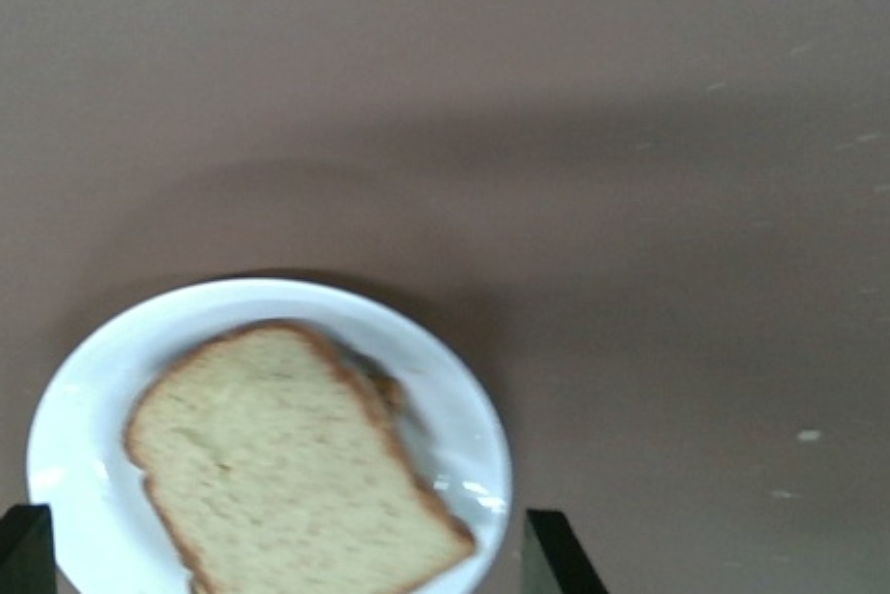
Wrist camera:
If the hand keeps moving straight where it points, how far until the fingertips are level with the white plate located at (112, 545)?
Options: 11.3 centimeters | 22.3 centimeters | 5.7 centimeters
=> 22.3 centimeters
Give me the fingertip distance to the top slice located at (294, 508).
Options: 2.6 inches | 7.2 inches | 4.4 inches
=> 7.2 inches
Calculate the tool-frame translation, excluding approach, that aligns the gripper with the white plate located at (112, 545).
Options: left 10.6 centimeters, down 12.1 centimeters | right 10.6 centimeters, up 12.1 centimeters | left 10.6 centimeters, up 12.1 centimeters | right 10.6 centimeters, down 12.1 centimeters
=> left 10.6 centimeters, down 12.1 centimeters
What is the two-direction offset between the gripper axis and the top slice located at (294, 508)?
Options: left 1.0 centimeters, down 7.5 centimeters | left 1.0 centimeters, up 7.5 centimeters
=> left 1.0 centimeters, down 7.5 centimeters
